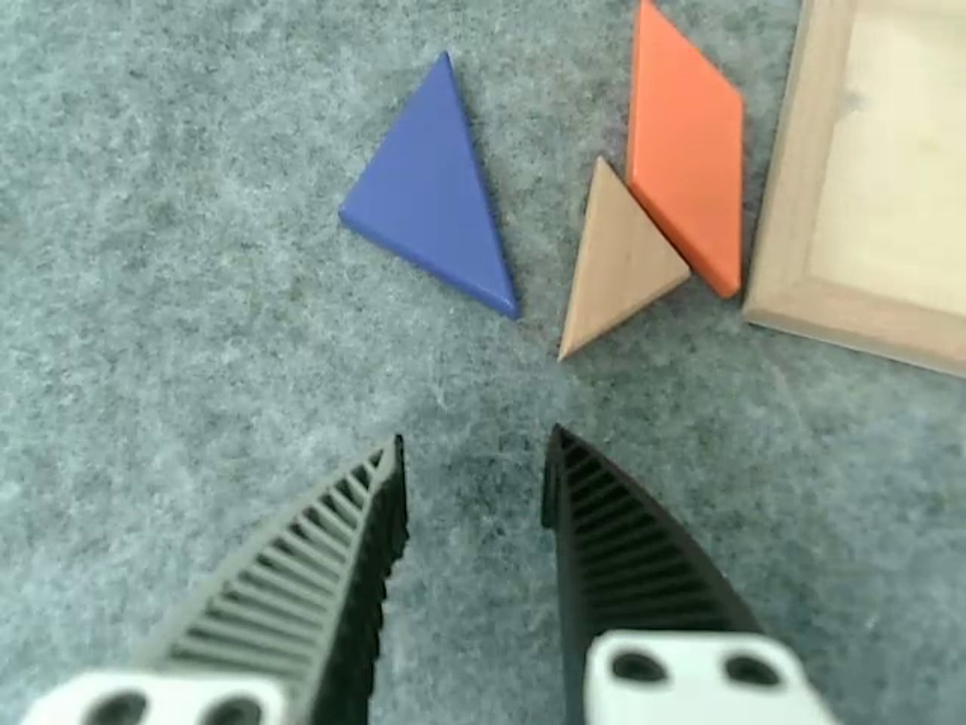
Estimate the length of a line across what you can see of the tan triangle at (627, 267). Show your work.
Actual size ≈ 2.4 cm
Edges: (578, 258), (685, 278)
Apparent size = sqrt((685 - 578)^2 + (278 - 258)^2) = 109 px
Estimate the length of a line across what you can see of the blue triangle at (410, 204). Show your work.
Actual size ≈ 3.3 cm
Edges: (345, 223), (483, 184)
Apparent size = sqrt((483 - 345)^2 + (223 - 184)^2) = 143 px
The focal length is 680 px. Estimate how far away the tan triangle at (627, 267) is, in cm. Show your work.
Distance from the camera = focal length * actual size / apparent size = 680 * 2.4 / 109 = 15.0 cm
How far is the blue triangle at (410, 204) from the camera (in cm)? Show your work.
Distance from the camera = focal length * actual size / apparent size = 680 * 3.3 / 143 = 15.7 cm
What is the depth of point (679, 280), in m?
0.152
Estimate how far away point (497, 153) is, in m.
0.166
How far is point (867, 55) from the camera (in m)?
0.165
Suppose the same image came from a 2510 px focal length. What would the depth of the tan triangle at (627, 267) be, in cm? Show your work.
Distance from the camera = focal length * actual size / apparent size = 2510 * 2.4 / 109 = 55.3 cm
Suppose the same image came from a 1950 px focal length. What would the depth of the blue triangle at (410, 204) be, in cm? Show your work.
Distance from the camera = focal length * actual size / apparent size = 1950 * 3.3 / 143 = 45.0 cm
